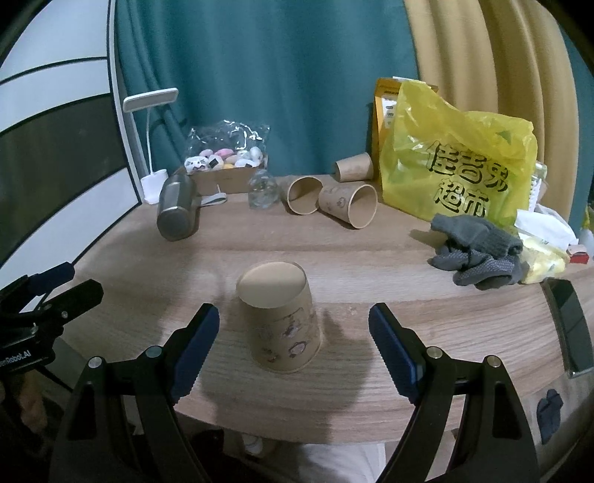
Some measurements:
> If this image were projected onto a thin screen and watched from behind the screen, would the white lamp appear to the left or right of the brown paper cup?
right
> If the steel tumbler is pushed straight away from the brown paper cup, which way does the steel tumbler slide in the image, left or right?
left
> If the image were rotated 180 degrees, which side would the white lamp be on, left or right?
right
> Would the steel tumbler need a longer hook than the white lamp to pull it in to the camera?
no
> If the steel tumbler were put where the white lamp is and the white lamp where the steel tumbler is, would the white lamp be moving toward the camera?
yes
